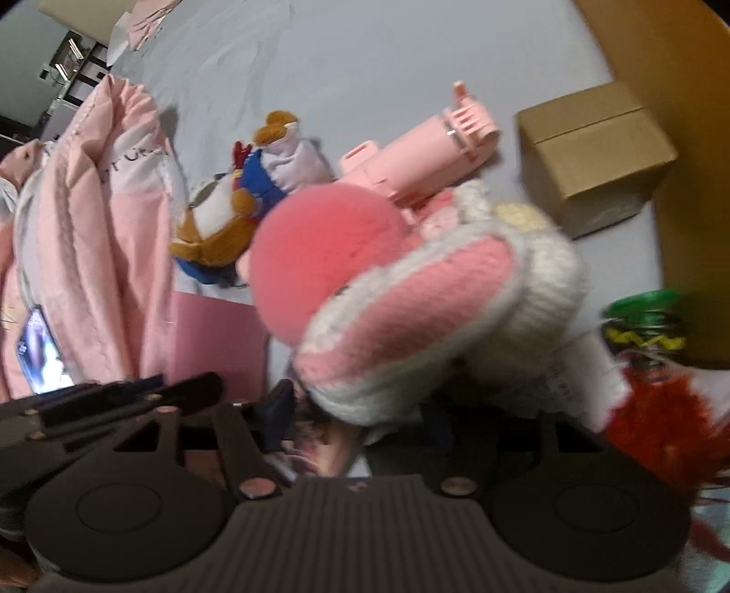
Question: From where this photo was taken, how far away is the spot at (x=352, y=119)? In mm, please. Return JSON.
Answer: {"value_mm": 218}

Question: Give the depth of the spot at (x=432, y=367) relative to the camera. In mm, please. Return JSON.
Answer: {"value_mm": 90}

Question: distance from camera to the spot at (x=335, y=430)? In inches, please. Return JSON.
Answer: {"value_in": 6.4}

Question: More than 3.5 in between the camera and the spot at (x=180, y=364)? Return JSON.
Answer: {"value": true}

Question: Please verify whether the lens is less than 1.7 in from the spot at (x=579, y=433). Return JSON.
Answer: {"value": false}

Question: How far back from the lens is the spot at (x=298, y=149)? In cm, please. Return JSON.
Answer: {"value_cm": 17.0}

